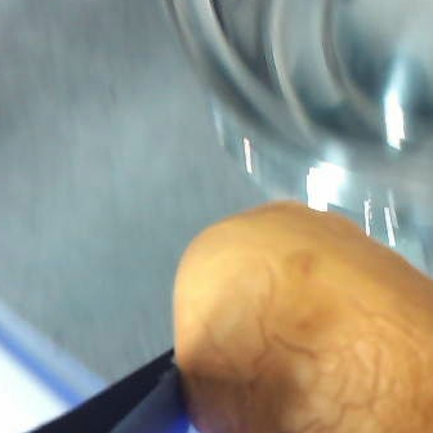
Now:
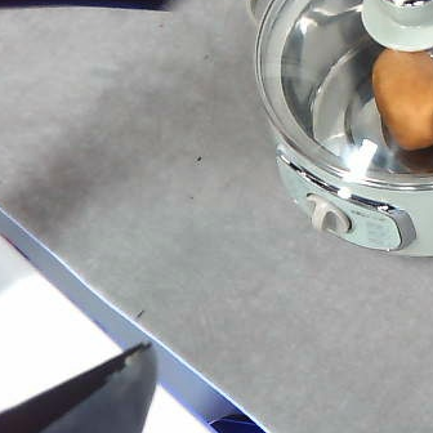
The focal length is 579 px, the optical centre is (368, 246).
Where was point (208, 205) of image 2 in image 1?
[133, 171]
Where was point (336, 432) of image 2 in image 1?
out of view
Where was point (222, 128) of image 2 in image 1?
[141, 45]
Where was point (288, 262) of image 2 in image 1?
hidden
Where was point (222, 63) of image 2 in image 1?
out of view
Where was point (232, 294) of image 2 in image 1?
hidden
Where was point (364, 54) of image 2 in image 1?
out of view
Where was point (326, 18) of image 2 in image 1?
out of view
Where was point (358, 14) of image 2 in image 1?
out of view
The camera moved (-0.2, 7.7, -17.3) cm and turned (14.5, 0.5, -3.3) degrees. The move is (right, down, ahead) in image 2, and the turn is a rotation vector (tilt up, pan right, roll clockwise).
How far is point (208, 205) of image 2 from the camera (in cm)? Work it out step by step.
Same point in image 1: (133, 171)
Lens distortion: small
Without the rotation = (133, 171) rotated by (-14.5, -0.5, 3.3) degrees = (128, 305)
Disparity in y = 305 - 205 = 100 px
Pixels from centre = 305 - 246 = 59 px
Depth = (focal length * move down - pixels from centre * move ahead) / disparity = (579 * 7.7 - 59 * (-17.3)) / 100 = (4458.3 - (-1020.7)) / 100 = 5479 / 100 = 54.8 cm
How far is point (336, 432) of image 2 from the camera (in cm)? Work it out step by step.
Same point in image 1: out of view, so can't triangulate
Depth by eye: about 45.5 cm
